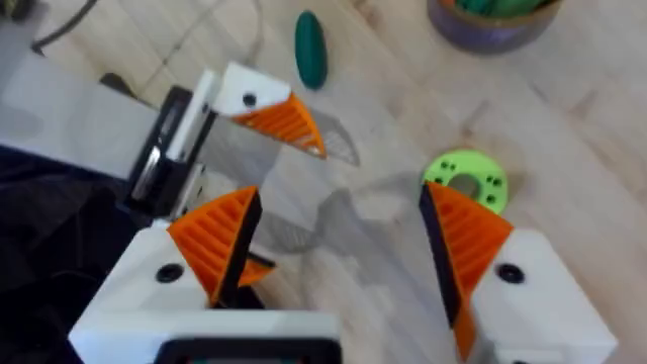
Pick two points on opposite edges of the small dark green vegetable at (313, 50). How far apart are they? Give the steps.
Actual size ≈ 3.5 cm
Opposite edges: (295, 50), (326, 50)
Size in the image = 326 − 295 = 31 px
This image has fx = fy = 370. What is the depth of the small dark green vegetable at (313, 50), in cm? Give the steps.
Depth = focal length × actual size ÷ size in the image = 370 × 3.5 ÷ 31 = 41.8 cm
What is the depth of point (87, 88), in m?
0.231
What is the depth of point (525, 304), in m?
0.094
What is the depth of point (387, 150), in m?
0.434
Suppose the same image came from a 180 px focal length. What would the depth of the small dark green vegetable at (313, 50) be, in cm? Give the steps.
Depth = focal length × actual size ÷ size in the image = 180 × 3.5 ÷ 31 = 20.3 cm
